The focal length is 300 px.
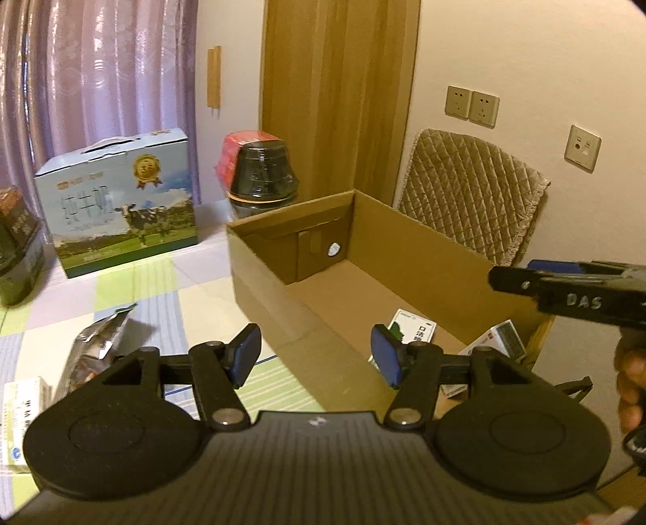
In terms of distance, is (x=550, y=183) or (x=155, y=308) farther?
(x=550, y=183)

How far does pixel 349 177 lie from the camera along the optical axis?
87.3 cm

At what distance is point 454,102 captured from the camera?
0.718 metres

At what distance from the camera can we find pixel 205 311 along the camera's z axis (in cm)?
39.7

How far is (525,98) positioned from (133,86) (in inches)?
56.30

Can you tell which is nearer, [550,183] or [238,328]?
[238,328]

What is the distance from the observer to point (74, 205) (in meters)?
0.359

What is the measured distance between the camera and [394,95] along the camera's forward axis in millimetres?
802

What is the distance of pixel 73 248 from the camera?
0.389m

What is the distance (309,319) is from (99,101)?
54.17 inches

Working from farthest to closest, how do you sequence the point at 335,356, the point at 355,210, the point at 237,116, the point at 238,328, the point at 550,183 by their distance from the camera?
the point at 237,116, the point at 550,183, the point at 355,210, the point at 238,328, the point at 335,356

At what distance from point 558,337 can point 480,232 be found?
0.384m

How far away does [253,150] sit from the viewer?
1.538 feet

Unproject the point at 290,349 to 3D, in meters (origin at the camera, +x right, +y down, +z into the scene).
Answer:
(-0.028, 0.095, 0.300)

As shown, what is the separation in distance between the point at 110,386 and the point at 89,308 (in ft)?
1.405

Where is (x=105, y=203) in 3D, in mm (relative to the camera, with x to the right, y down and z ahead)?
(-340, -86, 391)

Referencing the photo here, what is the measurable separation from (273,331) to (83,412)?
27.8cm

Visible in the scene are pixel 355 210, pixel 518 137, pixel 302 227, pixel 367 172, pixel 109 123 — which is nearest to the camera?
pixel 302 227

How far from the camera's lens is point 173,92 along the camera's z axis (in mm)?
1082

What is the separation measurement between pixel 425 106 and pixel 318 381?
859mm

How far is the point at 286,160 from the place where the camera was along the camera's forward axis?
0.501 m

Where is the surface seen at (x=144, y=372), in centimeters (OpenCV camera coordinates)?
(-5.1, 3.4, 7.4)

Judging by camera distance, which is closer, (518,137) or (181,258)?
(181,258)
